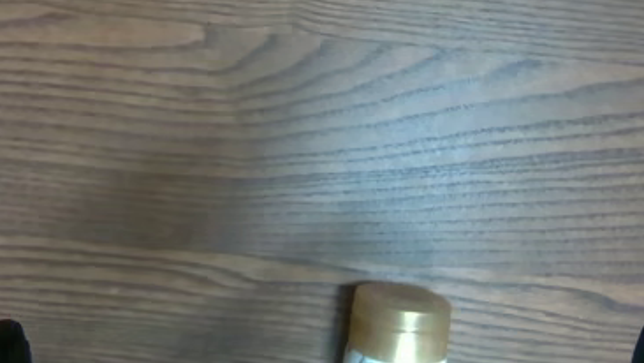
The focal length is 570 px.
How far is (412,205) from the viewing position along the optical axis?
0.310 meters

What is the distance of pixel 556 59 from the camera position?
0.314 metres

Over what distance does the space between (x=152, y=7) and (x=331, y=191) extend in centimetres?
13.9

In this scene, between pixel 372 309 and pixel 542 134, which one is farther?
pixel 542 134

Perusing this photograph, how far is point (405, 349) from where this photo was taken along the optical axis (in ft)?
0.862

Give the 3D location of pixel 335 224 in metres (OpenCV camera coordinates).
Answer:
(0.007, 0.023, 0.309)

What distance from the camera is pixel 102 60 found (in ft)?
1.002

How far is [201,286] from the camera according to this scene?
30.6cm

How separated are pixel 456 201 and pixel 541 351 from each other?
0.093 meters

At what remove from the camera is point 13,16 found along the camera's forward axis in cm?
30.4

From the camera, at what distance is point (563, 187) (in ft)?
1.029

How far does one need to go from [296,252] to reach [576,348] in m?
0.160

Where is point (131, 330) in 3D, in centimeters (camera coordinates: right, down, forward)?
(-10.1, 7.8, 30.5)

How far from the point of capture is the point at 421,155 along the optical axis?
0.311 meters

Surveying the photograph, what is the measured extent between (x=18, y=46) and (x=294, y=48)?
149 millimetres

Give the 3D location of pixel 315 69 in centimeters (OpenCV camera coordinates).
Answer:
(-0.3, -6.1, 30.9)

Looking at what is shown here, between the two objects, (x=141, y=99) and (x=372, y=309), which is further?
(x=141, y=99)

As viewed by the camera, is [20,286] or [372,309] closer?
[372,309]

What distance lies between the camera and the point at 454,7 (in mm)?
312

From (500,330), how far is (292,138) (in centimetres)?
15.2

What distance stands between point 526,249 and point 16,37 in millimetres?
299
